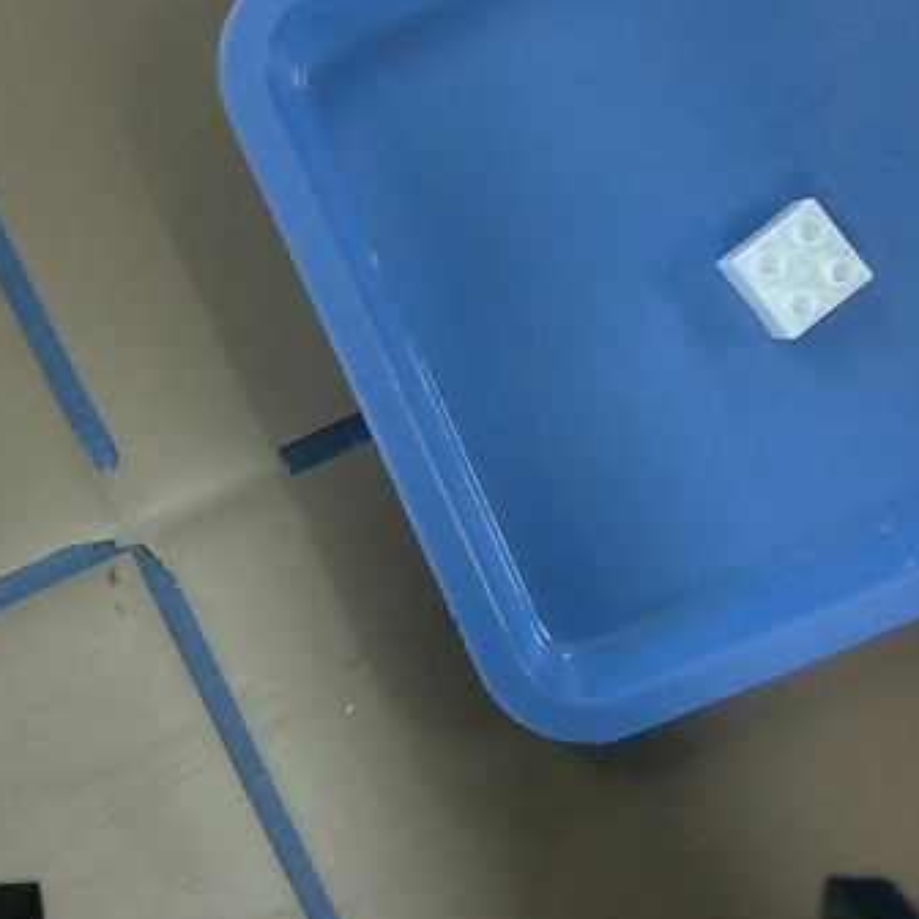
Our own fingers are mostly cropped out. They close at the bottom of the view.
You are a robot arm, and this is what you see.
Should the end effector go left or right so it's aligned with the blue tray at (909,4)? -> right
How far back from the lens is the blue tray at (909,4)? -> about 0.421 m
